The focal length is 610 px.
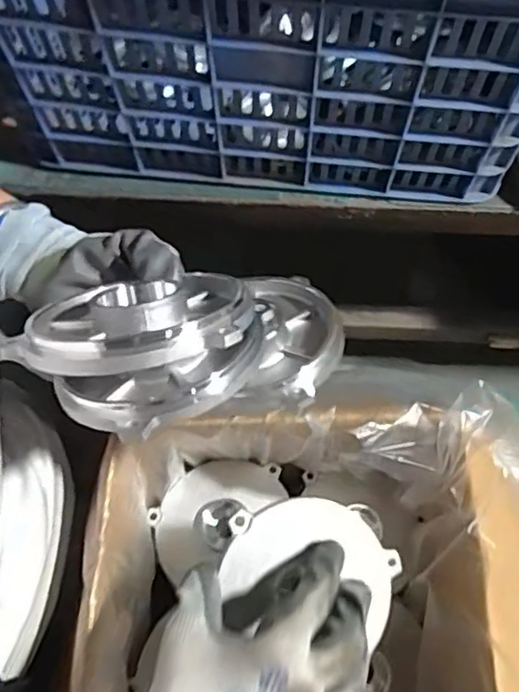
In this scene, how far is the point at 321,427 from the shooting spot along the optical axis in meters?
0.455

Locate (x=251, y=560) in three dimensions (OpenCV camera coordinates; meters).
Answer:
(-0.003, 0.132, 0.406)

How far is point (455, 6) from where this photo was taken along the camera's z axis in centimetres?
46.8

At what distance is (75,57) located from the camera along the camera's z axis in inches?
22.79

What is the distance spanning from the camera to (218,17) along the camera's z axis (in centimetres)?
51.8

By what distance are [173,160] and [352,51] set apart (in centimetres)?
28.5

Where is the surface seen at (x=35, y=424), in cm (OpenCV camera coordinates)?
(-16.3, 5.4, 47.9)

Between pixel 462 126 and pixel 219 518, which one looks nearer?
pixel 219 518

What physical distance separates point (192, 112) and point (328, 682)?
53.3cm

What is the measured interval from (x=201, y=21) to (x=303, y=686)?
510mm

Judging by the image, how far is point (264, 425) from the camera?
0.461 m

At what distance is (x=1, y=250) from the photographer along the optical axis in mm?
387

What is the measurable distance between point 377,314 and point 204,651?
2.951 feet

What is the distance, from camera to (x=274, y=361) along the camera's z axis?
36.9 centimetres

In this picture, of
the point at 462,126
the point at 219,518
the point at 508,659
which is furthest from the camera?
the point at 462,126

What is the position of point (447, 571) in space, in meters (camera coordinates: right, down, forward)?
(0.131, 0.151, 0.425)

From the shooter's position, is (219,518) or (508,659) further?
(219,518)

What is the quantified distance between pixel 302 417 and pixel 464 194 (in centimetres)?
41.9

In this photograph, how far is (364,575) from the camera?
41.2 centimetres

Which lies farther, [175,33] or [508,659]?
[175,33]

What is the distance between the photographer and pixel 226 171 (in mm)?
736

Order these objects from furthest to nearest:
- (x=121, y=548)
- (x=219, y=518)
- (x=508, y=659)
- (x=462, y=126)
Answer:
(x=462, y=126) → (x=219, y=518) → (x=121, y=548) → (x=508, y=659)

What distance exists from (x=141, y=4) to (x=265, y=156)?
219 mm
